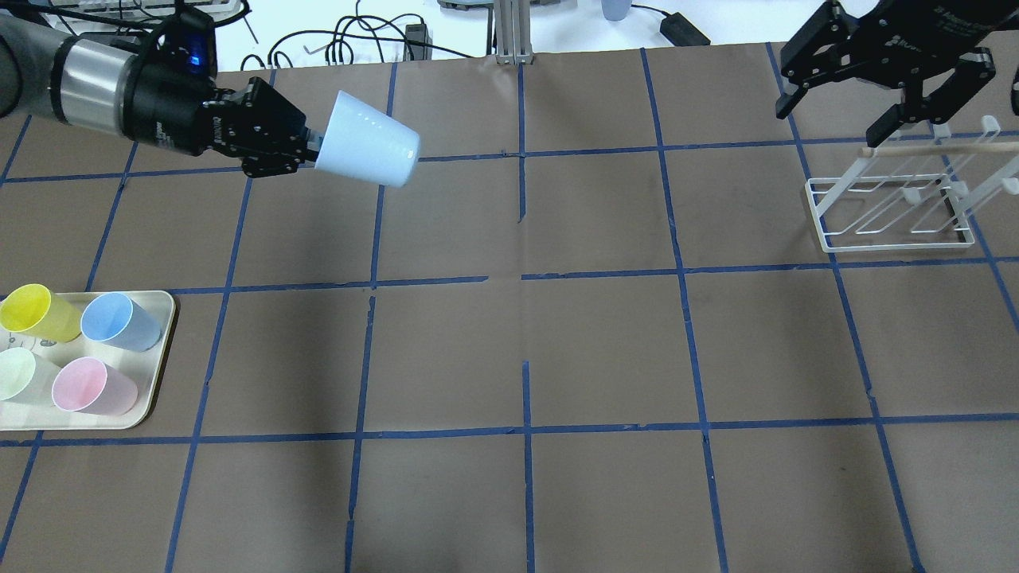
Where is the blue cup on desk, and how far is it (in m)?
(612, 9), 1.187 m
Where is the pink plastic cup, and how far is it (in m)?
(80, 383), 0.805 m
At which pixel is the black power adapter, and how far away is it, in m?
(679, 31), 1.155 m
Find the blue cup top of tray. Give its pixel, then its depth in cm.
(110, 317), 84.6 cm
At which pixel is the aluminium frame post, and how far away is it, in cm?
(513, 38), 100.8 cm
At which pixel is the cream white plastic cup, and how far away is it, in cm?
(27, 376), 78.2 cm
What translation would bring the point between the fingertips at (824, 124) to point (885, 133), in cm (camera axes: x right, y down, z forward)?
4.4, 1.4, -2.0
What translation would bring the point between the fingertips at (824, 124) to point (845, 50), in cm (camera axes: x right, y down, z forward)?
-1.4, -4.6, -5.5
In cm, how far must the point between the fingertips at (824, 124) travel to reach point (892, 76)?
7.4
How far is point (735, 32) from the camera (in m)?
1.174
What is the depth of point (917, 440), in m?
0.751
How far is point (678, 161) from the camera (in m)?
0.952
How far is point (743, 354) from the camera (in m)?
0.811
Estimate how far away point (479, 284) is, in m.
0.886
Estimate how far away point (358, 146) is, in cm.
49.8
